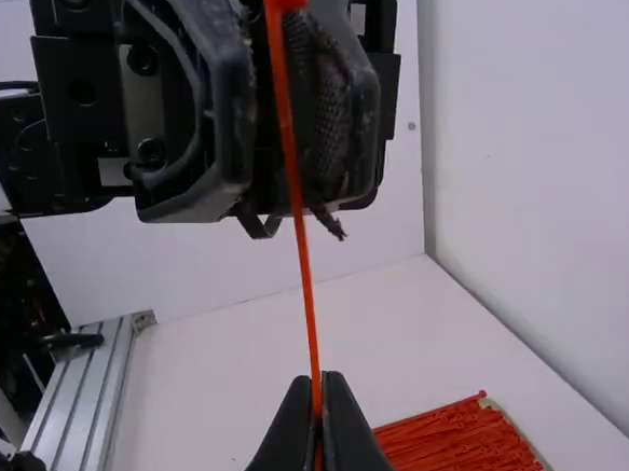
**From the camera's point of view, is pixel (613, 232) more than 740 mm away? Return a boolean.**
False

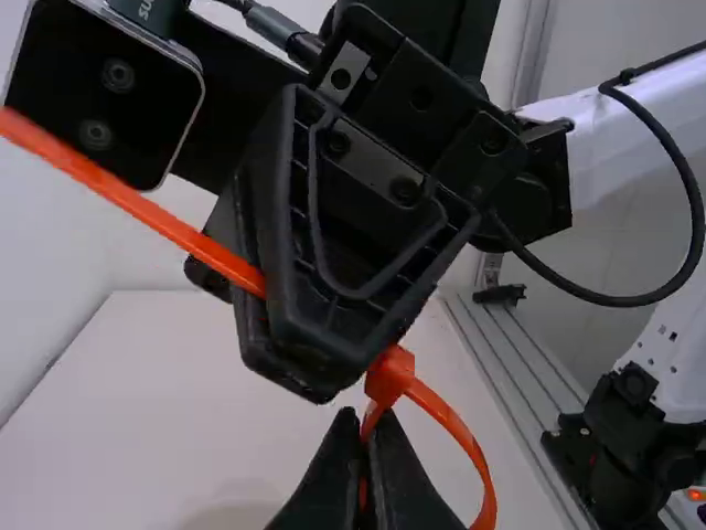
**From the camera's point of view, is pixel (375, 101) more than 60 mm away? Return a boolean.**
True

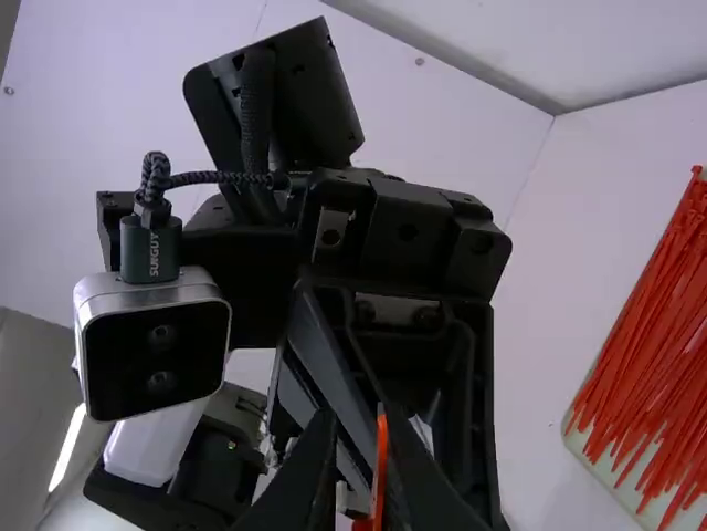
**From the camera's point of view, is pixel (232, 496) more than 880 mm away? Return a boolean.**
False

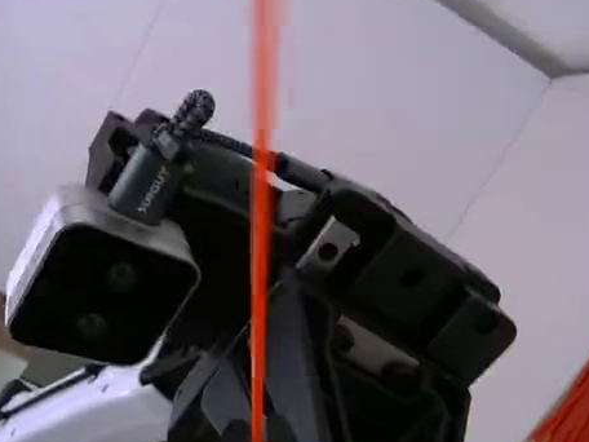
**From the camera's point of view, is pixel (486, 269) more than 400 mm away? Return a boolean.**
True

